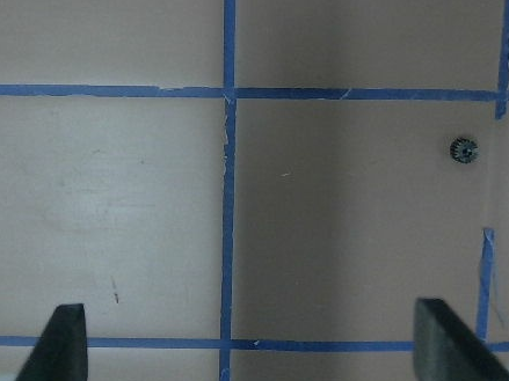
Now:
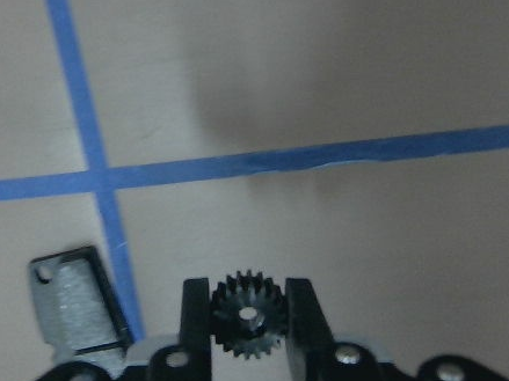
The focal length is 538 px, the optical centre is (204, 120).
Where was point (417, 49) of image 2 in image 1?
[118, 49]
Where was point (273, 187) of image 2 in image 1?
[45, 104]
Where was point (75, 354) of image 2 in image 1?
out of view
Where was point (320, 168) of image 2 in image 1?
[69, 98]
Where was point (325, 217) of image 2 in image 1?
[68, 122]
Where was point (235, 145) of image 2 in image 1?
[30, 81]
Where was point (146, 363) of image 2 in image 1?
on the gripper
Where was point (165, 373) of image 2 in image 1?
on the gripper
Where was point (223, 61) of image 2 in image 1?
[29, 40]
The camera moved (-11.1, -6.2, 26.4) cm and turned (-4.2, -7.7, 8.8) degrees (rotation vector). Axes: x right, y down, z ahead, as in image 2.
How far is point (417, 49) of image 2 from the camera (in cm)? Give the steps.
Match in image 1: (118, 49)
Lens distortion: small
Corrected for the turn = (118, 49) rotated by (4.2, 7.7, -8.8) degrees = (177, 18)
Parallax in x = 177 - 417 = -240 px
Pixels from centre = 177 - 204 = -27 px
Depth = (focal length * move right - pixels from centre * move ahead) / parallax = (538 * (-11.1) - (-27) * 26.4) / (-240) = (-5971.8 - (-712.8)) / (-240) = -5259 / (-240) = 21.9 cm
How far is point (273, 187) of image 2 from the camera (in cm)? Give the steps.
Match in image 1: (45, 104)
Lens distortion: small
Corrected for the turn = (45, 104) rotated by (4.2, 7.7, -8.8) degrees = (117, 84)
Parallax in x = 117 - 273 = -156 px
Pixels from centre = 117 - 204 = -87 px
Depth = (focal length * move right - pixels from centre * move ahead) / parallax = (538 * (-11.1) - (-87) * 26.4) / (-156) = (-5971.8 - (-2296.8)) / (-156) = -3675 / (-156) = 23.6 cm
